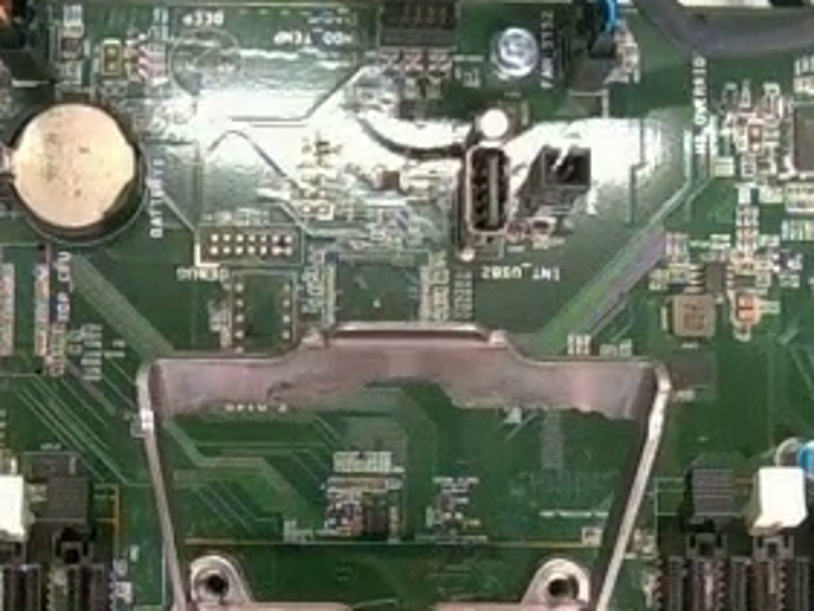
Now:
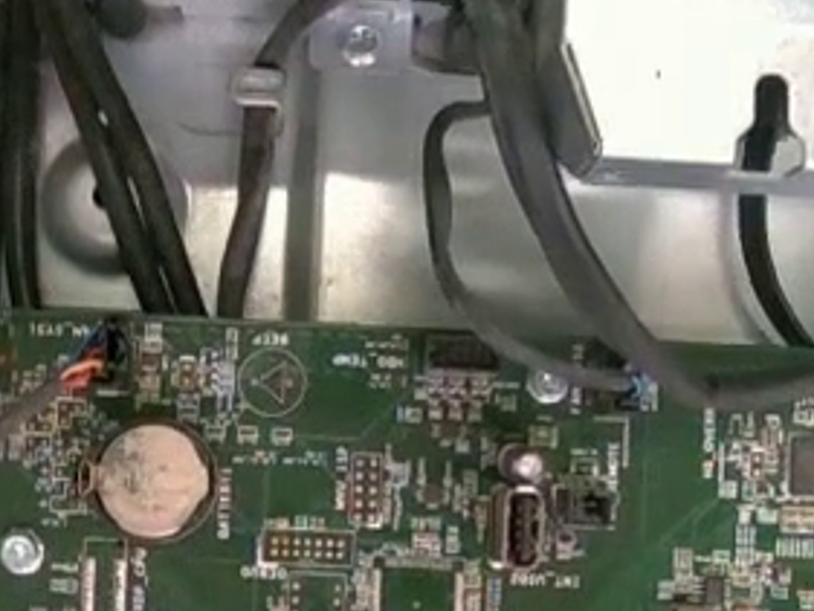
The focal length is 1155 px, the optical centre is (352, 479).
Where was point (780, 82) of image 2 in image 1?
out of view
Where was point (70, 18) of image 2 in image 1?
out of view
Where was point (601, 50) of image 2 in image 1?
out of view
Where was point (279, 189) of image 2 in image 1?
out of view
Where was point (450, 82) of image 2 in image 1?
out of view
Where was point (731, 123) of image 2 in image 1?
out of view
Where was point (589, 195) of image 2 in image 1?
out of view
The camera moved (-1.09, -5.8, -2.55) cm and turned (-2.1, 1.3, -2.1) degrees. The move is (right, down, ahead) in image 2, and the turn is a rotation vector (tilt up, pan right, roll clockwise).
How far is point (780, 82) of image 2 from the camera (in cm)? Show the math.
In image 1: out of view, so can't triangulate
Depth ≈ 13.1 cm
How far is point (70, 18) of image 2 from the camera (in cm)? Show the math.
In image 1: out of view, so can't triangulate
Depth ≈ 21.1 cm
